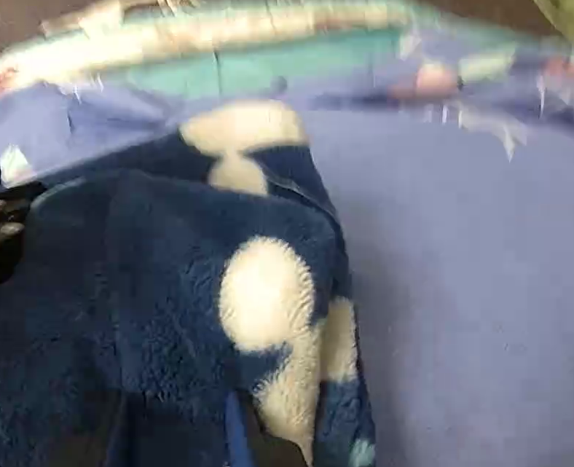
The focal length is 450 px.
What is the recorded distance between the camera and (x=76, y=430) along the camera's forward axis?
9.1 cm

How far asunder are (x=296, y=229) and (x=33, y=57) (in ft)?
2.400

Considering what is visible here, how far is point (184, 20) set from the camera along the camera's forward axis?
0.669m

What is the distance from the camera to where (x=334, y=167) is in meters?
0.245

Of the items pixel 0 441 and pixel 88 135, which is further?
pixel 88 135

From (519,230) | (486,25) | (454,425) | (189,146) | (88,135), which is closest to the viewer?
(454,425)

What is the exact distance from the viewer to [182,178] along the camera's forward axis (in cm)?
16.1

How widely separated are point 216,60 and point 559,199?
0.503 metres

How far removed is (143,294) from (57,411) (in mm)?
41

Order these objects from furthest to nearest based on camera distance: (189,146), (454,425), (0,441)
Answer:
1. (189,146)
2. (454,425)
3. (0,441)

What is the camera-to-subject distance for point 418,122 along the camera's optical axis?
27.7 cm

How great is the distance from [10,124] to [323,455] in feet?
2.100

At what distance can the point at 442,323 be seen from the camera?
6.61 inches

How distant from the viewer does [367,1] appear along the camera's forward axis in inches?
27.31

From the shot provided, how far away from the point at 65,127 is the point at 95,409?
1.755ft

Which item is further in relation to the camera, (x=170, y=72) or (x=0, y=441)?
(x=170, y=72)

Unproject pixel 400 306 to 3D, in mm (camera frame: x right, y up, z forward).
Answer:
(46, -28, 175)

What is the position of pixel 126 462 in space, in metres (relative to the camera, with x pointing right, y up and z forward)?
(-0.035, -0.052, 0.088)

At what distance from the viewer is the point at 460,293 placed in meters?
0.178

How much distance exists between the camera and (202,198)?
142 millimetres

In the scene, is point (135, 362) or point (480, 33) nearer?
point (135, 362)

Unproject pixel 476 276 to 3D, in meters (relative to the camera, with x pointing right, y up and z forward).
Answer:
(0.084, -0.016, 0.185)

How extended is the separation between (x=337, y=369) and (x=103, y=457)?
65mm
